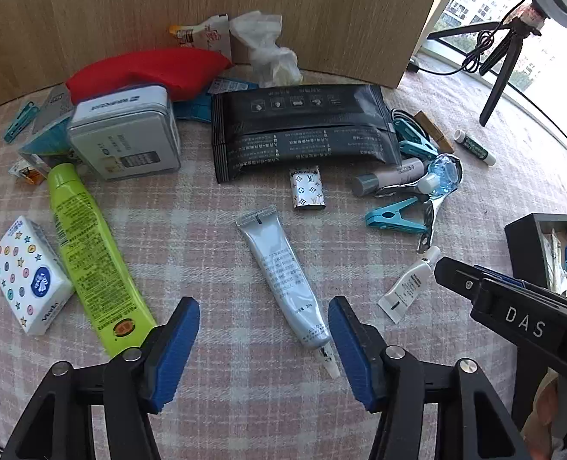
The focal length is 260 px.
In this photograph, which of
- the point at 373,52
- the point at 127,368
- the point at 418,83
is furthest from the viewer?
the point at 418,83

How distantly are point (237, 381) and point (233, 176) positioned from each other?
138mm

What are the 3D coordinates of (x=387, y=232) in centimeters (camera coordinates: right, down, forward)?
(8.2, 0.2, 19.6)

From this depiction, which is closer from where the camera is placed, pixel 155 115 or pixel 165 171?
pixel 155 115

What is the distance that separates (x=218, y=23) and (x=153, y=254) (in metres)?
0.201

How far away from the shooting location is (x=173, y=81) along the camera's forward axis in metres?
0.134

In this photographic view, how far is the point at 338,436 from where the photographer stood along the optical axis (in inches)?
5.59

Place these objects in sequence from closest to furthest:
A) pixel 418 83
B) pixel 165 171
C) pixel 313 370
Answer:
pixel 313 370 < pixel 165 171 < pixel 418 83

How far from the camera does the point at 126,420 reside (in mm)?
43

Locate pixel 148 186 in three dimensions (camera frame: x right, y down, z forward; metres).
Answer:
(-0.098, -0.032, 0.173)

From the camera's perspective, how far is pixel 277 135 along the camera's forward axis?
17.8 cm

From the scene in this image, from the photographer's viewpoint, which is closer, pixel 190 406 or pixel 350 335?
pixel 350 335

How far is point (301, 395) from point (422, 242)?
148 mm

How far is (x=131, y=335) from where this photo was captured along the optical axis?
135 millimetres

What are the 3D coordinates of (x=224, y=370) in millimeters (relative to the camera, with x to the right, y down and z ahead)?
(-36, 89, 146)

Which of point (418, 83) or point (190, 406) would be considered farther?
point (418, 83)

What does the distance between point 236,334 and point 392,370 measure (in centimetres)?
11.0

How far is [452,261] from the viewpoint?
0.473ft

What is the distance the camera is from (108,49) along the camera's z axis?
174mm

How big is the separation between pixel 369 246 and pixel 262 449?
0.542 feet

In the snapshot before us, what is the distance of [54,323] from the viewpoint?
0.418 ft

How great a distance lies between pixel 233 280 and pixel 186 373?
6.9cm

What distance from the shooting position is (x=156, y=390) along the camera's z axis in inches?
2.29
